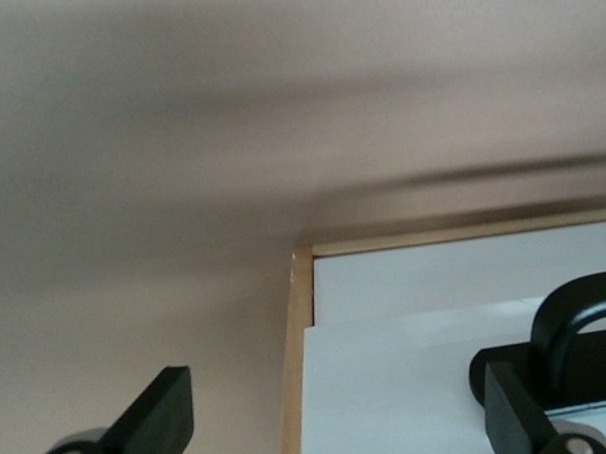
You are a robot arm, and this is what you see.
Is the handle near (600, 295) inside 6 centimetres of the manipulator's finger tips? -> No
